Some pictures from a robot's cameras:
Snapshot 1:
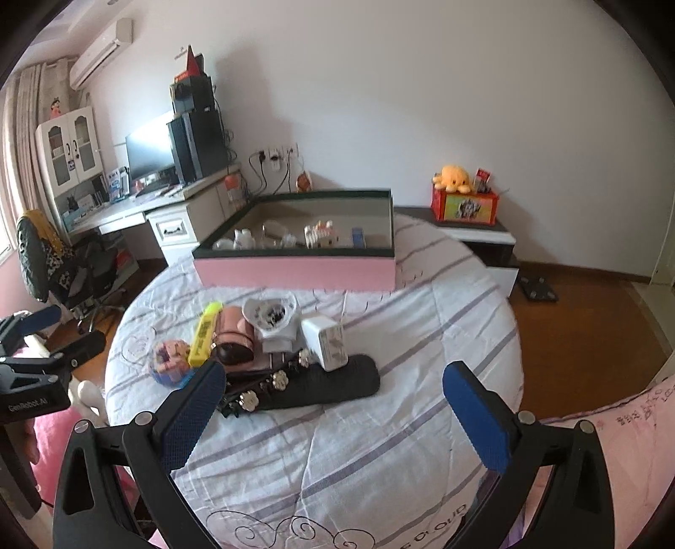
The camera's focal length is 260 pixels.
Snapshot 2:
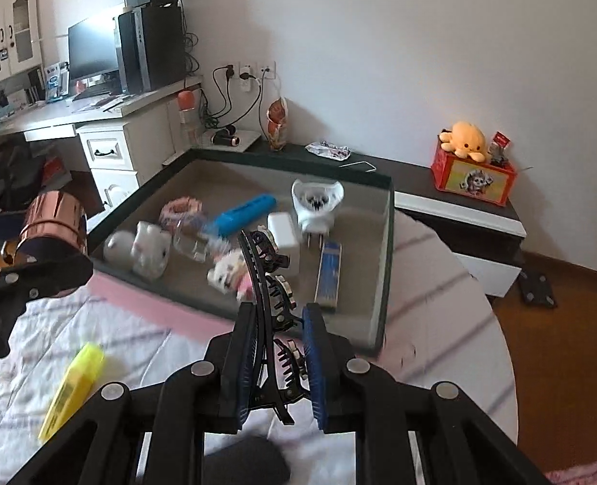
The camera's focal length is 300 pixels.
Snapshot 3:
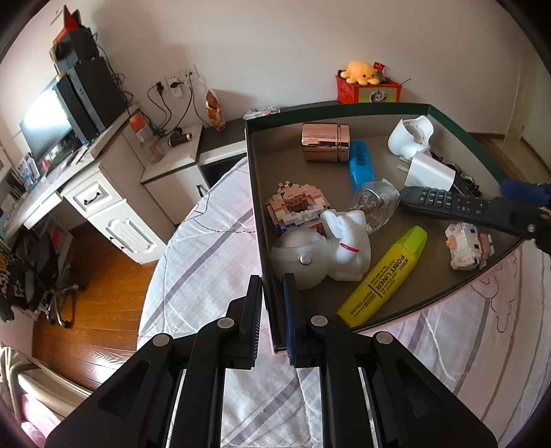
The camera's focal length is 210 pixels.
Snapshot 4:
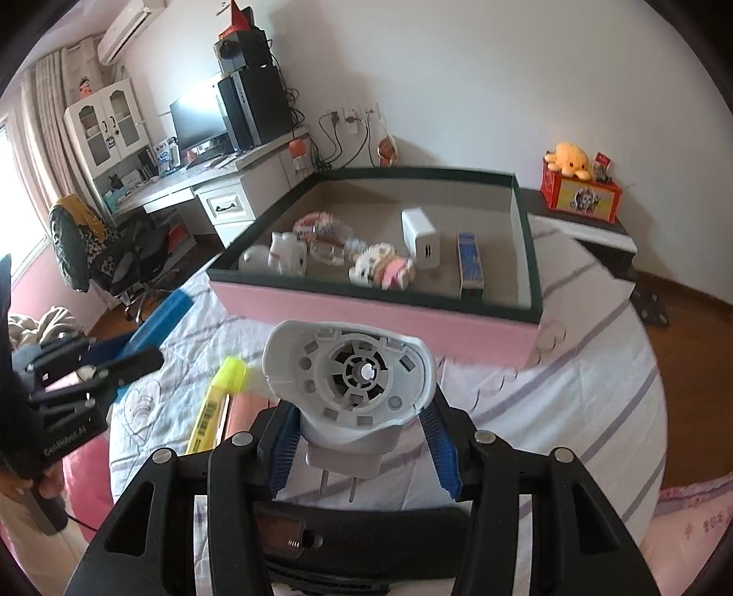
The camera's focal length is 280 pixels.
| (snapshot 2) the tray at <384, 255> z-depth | 26 centimeters |
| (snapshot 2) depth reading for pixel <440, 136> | 101 centimeters |
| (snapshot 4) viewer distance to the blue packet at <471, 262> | 24 centimeters |
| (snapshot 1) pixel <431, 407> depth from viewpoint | 18 centimeters |
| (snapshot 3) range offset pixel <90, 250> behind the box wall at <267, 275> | 116 centimeters |
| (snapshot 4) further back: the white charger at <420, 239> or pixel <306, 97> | Pixel <306, 97> |
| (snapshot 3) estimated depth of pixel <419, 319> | 12 centimeters |
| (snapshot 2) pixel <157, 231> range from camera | 26 centimeters |
